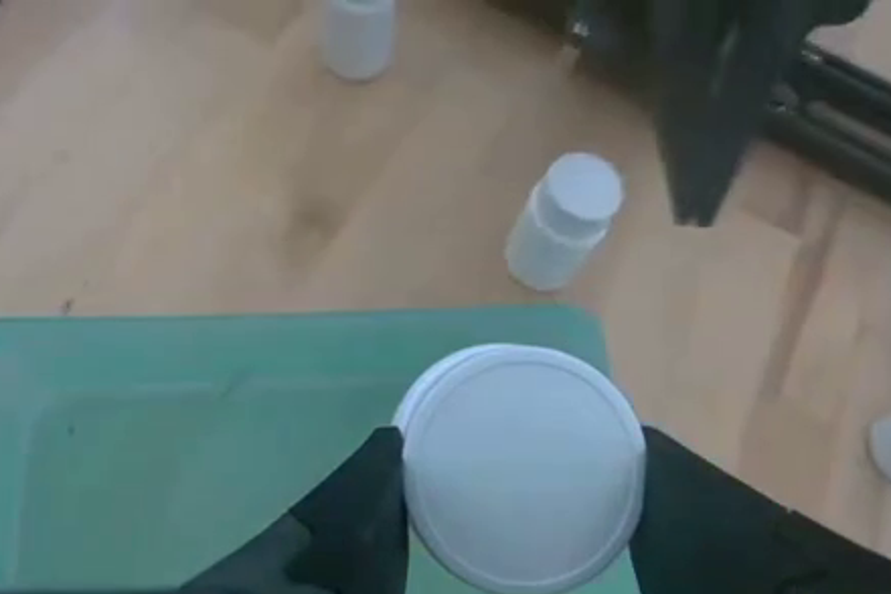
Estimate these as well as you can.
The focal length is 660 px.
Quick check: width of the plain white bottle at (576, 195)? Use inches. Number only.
1.5

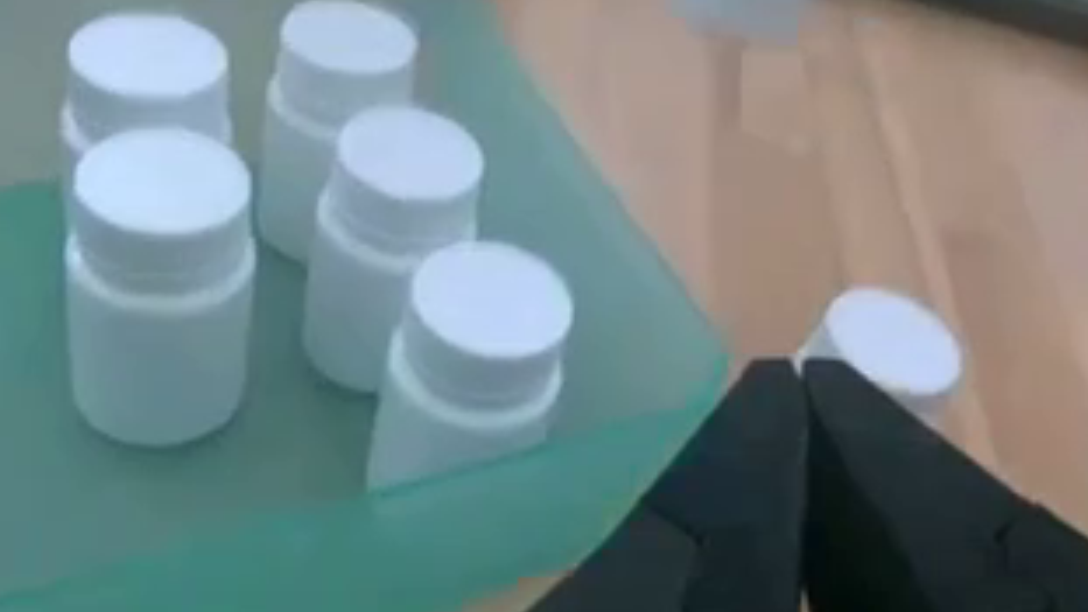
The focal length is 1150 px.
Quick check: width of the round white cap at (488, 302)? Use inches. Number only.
1.3

